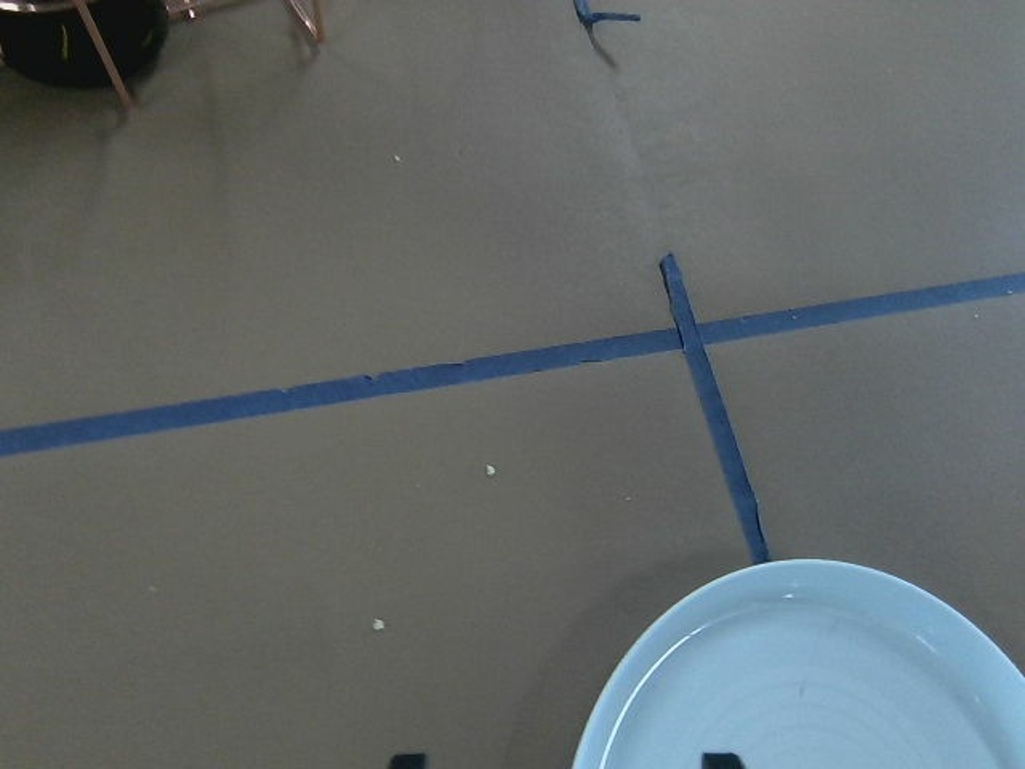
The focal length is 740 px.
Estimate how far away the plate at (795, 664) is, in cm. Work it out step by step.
Actual size ≈ 14.5 cm
Edges: (620, 664), (1012, 664)
Size in the image = 1012 − 620 = 392 px
Distance = focal length × actual size ÷ size in the image = 740 × 14.5 ÷ 392 = 27.4 cm
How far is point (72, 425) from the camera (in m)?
0.272
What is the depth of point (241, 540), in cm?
26.6
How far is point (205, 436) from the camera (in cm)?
27.8
